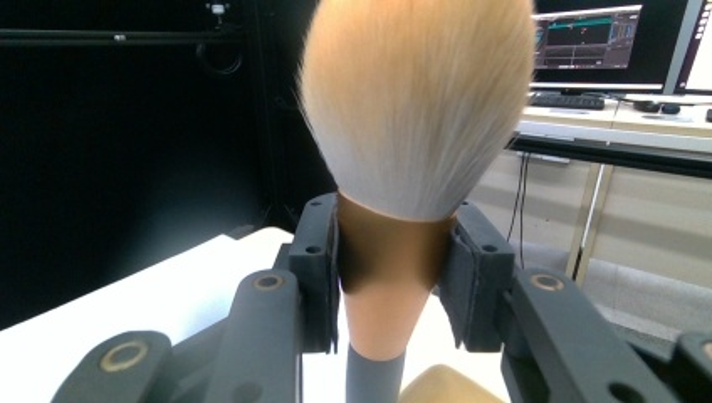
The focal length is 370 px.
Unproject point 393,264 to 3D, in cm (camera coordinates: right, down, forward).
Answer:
(0.9, 1.5, 8.6)

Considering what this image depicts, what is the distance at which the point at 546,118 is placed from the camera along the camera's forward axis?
47.28 inches

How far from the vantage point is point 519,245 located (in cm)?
143.1

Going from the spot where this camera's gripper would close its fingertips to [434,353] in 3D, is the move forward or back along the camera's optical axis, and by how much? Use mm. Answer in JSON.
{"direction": "forward", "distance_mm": 274}

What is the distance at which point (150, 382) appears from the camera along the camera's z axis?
5.0cm

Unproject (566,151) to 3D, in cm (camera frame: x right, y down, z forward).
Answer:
(52.0, -11.9, 89.1)

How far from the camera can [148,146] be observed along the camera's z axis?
4.112 ft

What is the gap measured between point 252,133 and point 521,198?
112.7cm

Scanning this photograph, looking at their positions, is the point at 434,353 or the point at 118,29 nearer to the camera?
the point at 434,353

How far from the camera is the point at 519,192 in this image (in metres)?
1.346

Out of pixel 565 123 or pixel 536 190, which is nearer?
pixel 565 123

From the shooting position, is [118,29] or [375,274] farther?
[118,29]

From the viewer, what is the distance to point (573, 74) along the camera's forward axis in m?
1.418

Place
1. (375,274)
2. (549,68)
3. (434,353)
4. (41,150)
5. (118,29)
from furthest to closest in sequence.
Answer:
(549,68) → (118,29) → (41,150) → (434,353) → (375,274)

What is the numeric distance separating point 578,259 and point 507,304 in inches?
58.49

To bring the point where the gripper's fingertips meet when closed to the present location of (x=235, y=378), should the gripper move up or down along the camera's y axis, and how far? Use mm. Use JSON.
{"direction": "down", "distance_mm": 16}

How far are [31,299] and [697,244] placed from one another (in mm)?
2007

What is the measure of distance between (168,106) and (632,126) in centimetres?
150.8

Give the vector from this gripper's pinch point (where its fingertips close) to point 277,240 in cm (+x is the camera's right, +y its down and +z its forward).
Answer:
(-14.9, 6.7, 54.8)

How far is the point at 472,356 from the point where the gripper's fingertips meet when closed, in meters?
0.337

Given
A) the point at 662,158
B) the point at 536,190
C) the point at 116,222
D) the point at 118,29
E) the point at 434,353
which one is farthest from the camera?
the point at 536,190

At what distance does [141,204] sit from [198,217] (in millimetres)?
234

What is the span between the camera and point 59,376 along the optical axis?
0.373 meters

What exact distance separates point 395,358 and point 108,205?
135.3 centimetres

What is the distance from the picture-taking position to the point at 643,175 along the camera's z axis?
112.1 cm

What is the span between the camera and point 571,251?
52.00 inches

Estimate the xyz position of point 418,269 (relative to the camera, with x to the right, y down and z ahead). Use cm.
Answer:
(1.5, 1.7, 8.7)
